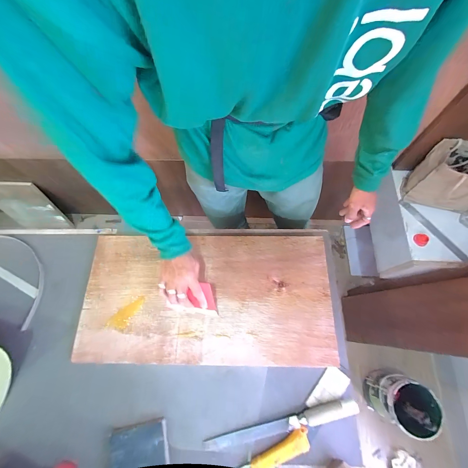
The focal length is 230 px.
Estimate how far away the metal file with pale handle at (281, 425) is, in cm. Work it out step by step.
Edge pixels: (205, 449), (356, 404)
True size ≈ 32.1 cm
Size in the image = sqrt((356 - 205)^2 + (449 - 404)^2) = 158 px
Distance = focal length * true size / size in the image = 230 * 32.1 / 158 = 46.7 cm
